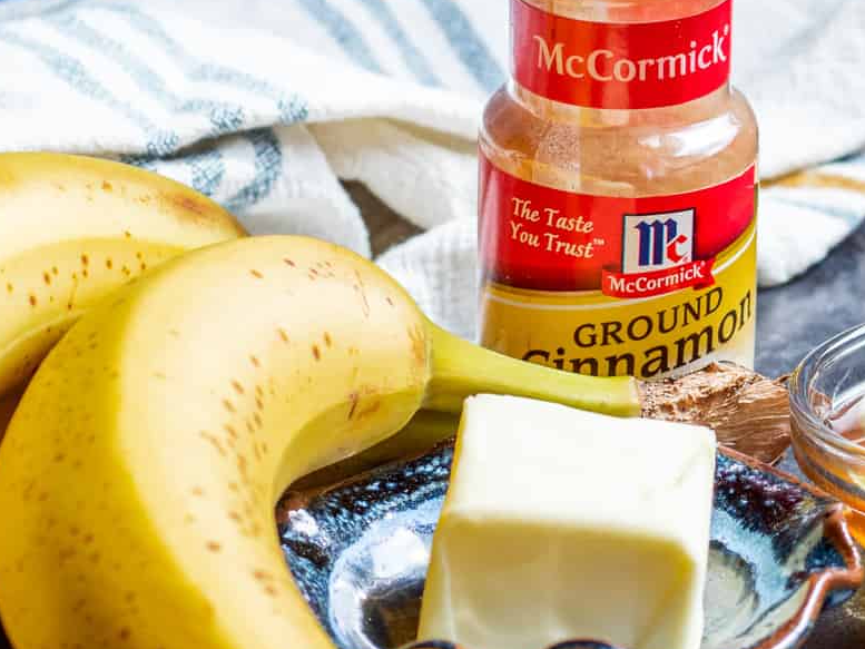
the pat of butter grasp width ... 4.1cm
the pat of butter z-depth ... 49.2cm
